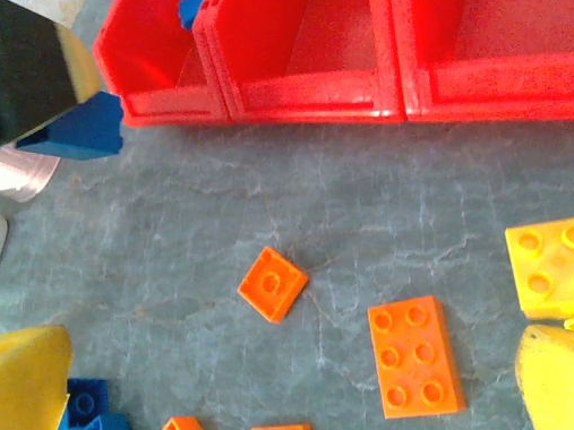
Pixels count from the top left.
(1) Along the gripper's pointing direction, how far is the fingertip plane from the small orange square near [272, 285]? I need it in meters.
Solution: 0.138 m.
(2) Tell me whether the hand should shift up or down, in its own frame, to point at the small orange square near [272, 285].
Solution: Down.
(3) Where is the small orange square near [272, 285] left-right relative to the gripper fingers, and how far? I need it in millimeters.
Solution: Left: 13 mm.
